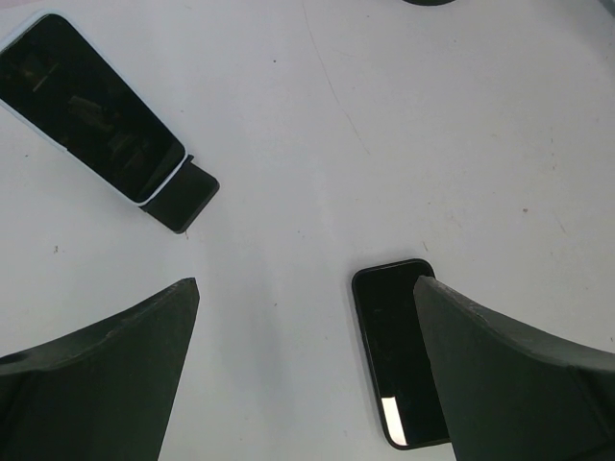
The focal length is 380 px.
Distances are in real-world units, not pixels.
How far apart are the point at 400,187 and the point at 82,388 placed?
0.345 metres

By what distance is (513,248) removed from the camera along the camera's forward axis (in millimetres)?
353

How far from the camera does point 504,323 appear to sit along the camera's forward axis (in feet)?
0.311

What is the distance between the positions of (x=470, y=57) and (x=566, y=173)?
0.556 feet

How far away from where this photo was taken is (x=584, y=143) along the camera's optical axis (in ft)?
1.252

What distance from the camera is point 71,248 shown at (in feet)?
1.278

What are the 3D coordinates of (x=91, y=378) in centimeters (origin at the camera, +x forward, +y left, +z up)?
(7.8, 4.6, -3.0)

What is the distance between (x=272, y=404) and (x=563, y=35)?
508 millimetres

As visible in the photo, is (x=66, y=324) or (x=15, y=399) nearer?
(x=15, y=399)

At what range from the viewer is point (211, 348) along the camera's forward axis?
1.132ft

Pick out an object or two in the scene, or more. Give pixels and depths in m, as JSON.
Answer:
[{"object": "light case", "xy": [91, 106], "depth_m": 0.284}, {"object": "low black stand", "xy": [184, 199], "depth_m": 0.389}]

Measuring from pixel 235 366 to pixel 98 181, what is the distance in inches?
10.05

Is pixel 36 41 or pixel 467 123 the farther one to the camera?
pixel 467 123

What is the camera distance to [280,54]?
0.452 metres

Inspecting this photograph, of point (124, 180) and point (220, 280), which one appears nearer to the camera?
point (124, 180)

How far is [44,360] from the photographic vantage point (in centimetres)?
7.1

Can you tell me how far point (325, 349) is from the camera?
1.105 feet

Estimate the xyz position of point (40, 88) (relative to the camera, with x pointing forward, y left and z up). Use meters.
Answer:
(0.258, 0.187, 0.101)
